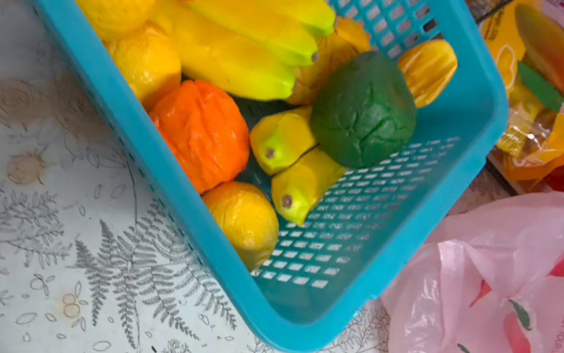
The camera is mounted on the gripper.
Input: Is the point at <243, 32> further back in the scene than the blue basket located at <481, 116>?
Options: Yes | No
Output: No
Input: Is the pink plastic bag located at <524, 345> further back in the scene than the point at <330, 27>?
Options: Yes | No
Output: Yes
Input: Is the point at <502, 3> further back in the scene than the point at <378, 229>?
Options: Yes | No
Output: Yes
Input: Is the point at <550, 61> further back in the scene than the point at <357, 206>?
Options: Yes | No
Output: Yes
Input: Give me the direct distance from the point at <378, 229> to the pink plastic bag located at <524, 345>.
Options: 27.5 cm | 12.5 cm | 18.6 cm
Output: 27.5 cm
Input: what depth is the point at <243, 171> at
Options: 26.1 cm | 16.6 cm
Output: 26.1 cm
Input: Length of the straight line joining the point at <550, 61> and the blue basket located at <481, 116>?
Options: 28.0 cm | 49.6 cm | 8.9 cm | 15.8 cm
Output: 15.8 cm
